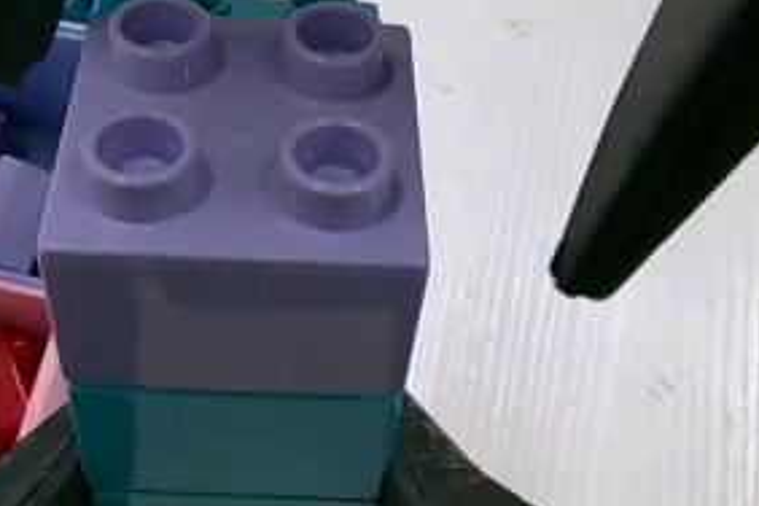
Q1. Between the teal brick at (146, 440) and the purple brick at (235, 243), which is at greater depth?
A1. The teal brick

